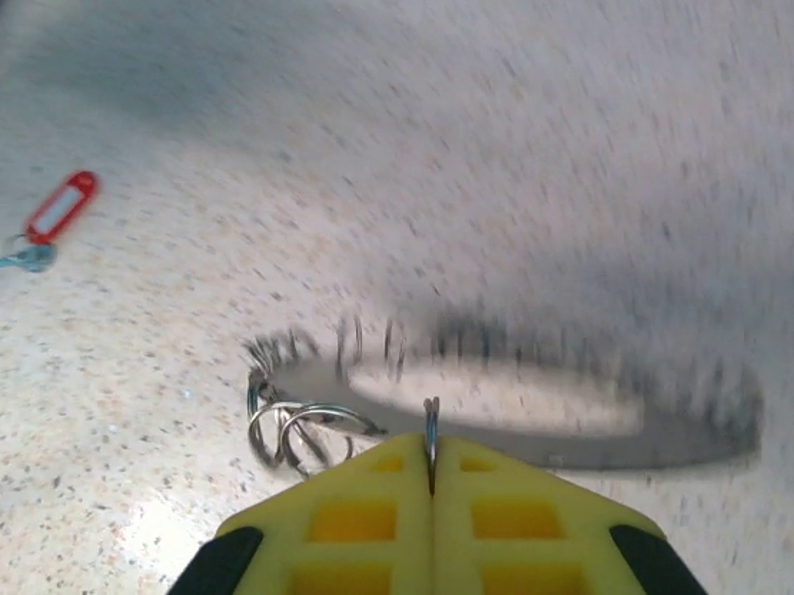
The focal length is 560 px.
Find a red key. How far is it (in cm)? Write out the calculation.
Position in the image: (75, 193)
Edges: (29, 240), (95, 174)
Apparent span = sqrt((95 - 29)**2 + (240 - 174)**2) = 93 px
Real span ~ 5.1 cm
Depth = focal length * real span / apparent span = 560 * 5.1 / 93 = 30.7 cm
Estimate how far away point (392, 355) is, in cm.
25.2
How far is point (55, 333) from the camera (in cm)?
28.9
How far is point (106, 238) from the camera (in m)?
0.299
